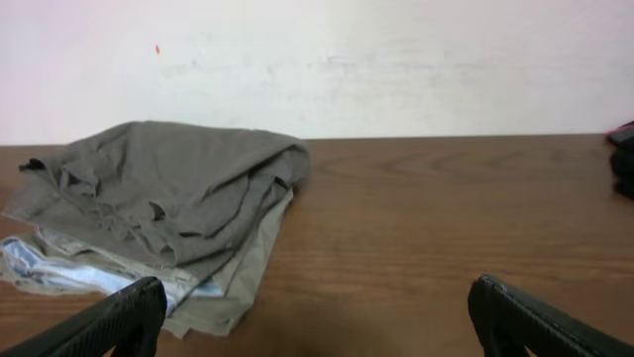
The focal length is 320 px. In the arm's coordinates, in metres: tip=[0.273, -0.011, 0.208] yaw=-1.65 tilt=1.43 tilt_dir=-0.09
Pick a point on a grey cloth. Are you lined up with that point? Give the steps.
Grey cloth: pixel (153, 188)
Where the gripper would land if lowered straight down: below the image
Offset right in the image ≈ -0.199 m
Offset up in the image ≈ 0.262 m
Image right, in the arm's axes = (cos(yaw), sin(yaw)) = (cos(-1.65), sin(-1.65)) = (-0.079, -0.997)
Image up, in the arm's axes = (-sin(yaw), cos(yaw)) = (0.997, -0.079)
Move = offset right · image right + offset up · image up = -0.199 · (-0.079, -0.997) + 0.262 · (0.997, -0.079) = (0.277, 0.178) m
New position = tip + move = (0.273, -0.011) + (0.277, 0.178) = (0.550, 0.167) m
Distance to move = √(0.277² + 0.178²) = 0.329 m
Lined up (within 0.02 m)? 0.329 ≥ 0.02, so no
